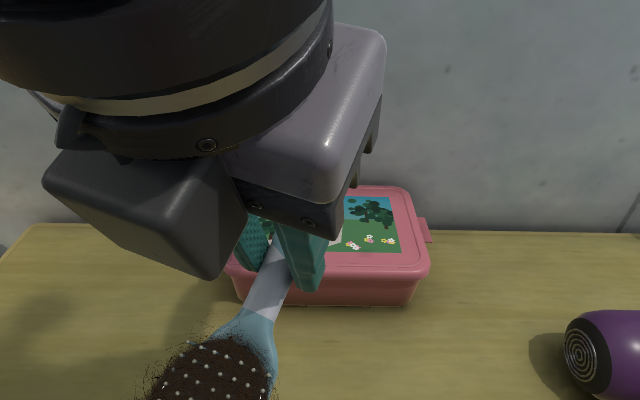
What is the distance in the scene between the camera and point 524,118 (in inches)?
17.12

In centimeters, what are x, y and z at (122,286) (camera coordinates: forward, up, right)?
(42.2, -9.1, -20.7)

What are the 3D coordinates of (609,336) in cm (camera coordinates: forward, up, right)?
(30.7, -10.4, 22.1)

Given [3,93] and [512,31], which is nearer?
[512,31]

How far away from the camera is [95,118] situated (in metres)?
0.068

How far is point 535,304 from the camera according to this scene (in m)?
0.415

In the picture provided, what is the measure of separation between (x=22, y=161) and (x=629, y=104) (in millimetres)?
675

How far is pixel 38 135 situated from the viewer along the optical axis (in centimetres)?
44.8

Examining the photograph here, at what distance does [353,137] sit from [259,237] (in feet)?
0.422

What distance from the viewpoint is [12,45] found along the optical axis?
49mm

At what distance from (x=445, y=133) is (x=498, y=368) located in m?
0.240

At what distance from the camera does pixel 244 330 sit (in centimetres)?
19.7

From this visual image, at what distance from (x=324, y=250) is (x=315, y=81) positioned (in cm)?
11.1

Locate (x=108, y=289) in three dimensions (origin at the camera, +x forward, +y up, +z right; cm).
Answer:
(41.9, -9.3, -22.0)

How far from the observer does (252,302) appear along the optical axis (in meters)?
0.201

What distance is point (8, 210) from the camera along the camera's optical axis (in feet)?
1.671

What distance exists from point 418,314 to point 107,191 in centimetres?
37.1

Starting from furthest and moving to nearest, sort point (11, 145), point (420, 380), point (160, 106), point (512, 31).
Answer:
point (11, 145) > point (512, 31) > point (420, 380) > point (160, 106)

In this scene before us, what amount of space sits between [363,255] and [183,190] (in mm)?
314

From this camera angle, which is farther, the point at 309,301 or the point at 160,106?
the point at 309,301

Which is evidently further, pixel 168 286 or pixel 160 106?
pixel 168 286

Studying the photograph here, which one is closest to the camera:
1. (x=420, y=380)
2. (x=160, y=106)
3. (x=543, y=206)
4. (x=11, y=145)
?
(x=160, y=106)

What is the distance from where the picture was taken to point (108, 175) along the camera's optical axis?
0.080 m
